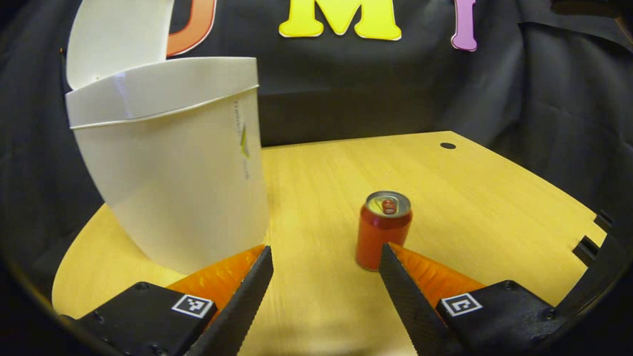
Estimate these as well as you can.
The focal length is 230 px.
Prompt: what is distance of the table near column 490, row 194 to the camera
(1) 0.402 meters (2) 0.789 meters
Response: 1

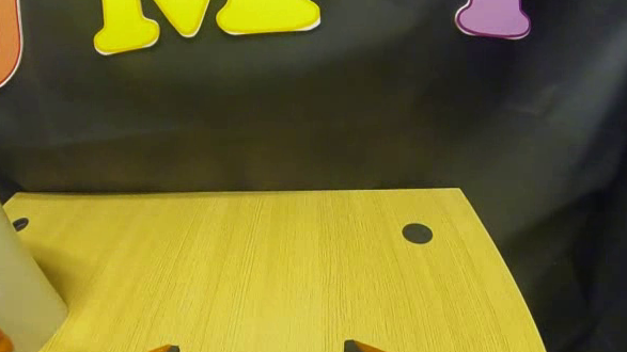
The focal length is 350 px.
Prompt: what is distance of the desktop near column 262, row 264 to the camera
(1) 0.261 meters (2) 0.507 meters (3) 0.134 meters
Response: 2

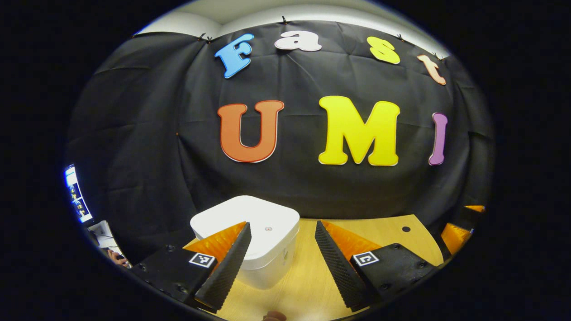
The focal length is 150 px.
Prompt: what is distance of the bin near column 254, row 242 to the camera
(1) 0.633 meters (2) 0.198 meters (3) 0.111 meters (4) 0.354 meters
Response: 2

